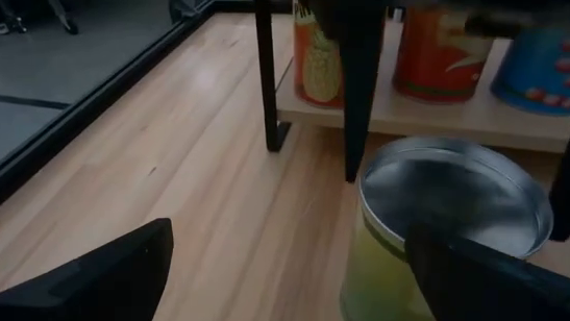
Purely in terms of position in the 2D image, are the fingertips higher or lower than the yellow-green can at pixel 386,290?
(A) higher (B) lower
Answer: A
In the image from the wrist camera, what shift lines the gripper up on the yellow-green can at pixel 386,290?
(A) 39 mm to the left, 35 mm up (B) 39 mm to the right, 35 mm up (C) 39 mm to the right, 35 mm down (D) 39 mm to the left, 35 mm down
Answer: C
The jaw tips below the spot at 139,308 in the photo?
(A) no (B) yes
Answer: A
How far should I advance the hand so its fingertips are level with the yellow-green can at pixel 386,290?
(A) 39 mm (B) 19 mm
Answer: B
